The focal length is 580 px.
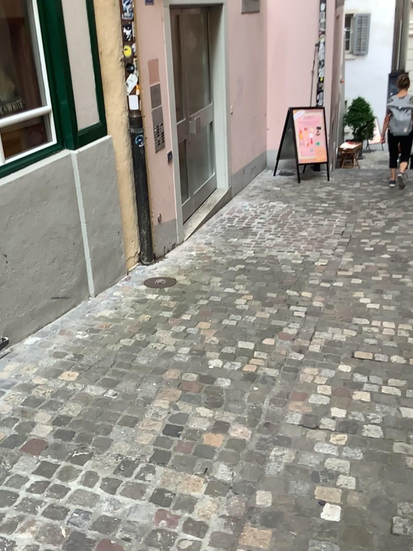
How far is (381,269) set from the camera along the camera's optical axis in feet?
16.2

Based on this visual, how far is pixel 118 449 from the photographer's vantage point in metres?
2.50

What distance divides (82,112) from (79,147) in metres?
0.25

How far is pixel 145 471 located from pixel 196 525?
0.36m

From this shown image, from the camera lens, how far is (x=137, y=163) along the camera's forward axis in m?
4.67

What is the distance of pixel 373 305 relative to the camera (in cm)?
420

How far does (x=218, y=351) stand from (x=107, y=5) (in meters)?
2.41

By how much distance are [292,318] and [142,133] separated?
1941 mm

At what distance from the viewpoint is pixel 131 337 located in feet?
11.8

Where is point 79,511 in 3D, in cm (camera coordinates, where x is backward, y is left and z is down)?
(-214, 46, 86)

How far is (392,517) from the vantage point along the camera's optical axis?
2.15m

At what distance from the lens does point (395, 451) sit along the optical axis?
8.24 ft

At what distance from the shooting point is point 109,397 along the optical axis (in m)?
2.89

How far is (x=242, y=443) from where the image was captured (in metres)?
2.57

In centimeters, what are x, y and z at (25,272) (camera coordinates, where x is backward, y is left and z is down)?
(-339, 107, -2)

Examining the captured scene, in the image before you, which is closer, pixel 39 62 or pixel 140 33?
pixel 39 62

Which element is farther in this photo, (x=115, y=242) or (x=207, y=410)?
(x=115, y=242)

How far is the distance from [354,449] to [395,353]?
1.05 metres

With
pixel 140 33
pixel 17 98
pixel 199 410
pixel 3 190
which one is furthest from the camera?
pixel 140 33

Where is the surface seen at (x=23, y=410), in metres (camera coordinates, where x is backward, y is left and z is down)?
(-2.73, 0.86, 0.63)

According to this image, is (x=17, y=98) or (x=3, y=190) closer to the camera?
(x=3, y=190)

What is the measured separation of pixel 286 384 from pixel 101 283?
71.9 inches

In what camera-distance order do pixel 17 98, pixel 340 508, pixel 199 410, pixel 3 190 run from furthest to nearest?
pixel 17 98
pixel 3 190
pixel 199 410
pixel 340 508
